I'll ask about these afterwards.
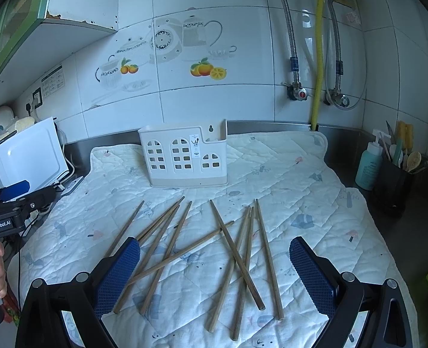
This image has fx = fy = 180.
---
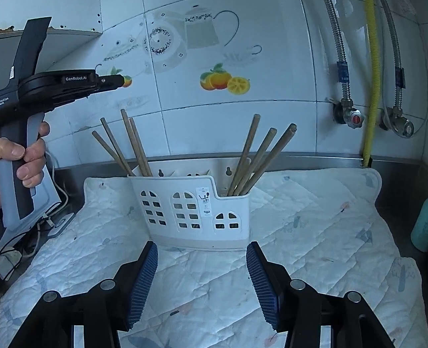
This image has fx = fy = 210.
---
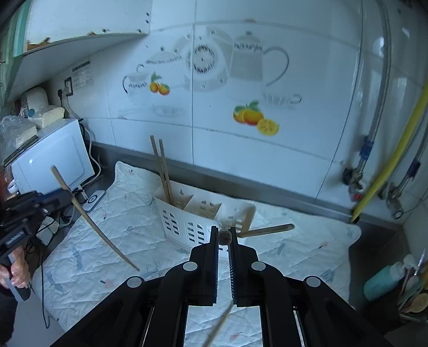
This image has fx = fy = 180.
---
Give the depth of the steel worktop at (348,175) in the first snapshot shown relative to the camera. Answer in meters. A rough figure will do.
0.44m
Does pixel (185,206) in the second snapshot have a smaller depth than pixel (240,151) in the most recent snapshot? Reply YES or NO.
YES
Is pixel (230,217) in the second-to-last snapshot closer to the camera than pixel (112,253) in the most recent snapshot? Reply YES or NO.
YES
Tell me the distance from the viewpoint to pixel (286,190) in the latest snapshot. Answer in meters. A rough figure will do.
0.41m
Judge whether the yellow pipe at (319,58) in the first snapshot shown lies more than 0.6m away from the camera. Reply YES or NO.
NO
